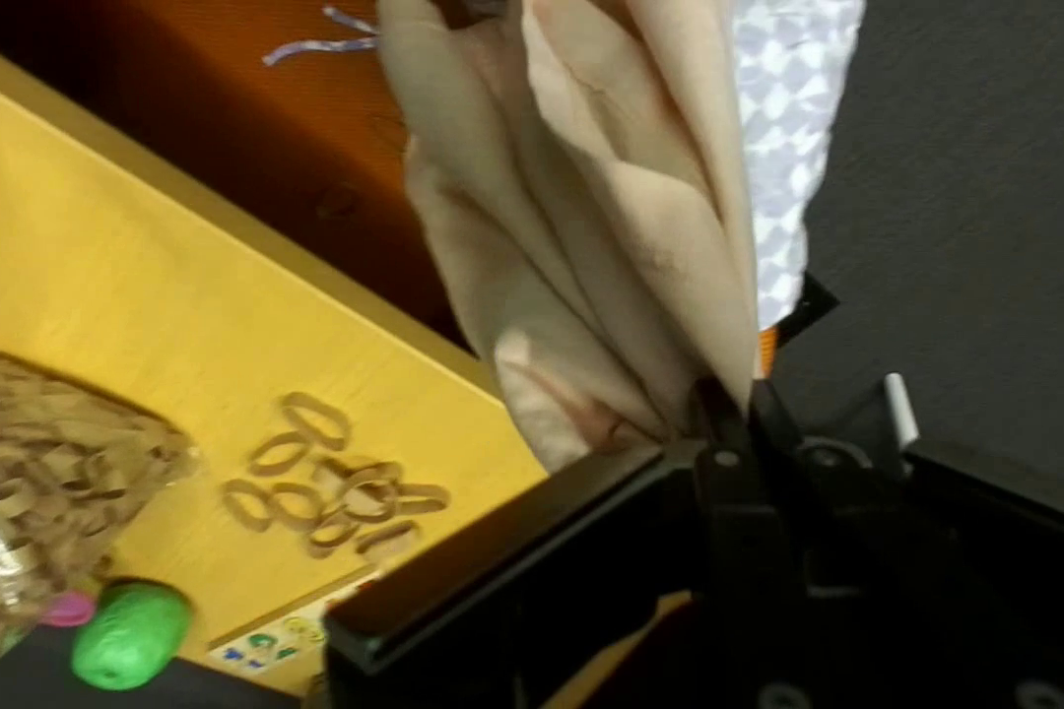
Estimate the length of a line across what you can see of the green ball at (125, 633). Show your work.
Actual span ~ 7.2 cm
Edges: (95, 614), (169, 661)
Span in the image = sqrt((169 - 95)**2 + (661 - 614)**2) = 88 px
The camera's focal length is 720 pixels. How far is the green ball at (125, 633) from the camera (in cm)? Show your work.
Depth = focal length * actual span / span in the image = 720 * 7.2 / 88 = 58.9 cm
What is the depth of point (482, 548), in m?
0.10
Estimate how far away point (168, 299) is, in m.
0.45
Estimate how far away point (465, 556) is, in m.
0.10
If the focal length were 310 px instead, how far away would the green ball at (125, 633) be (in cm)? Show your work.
Depth = focal length * actual span / span in the image = 310 * 7.2 / 88 = 25.4 cm
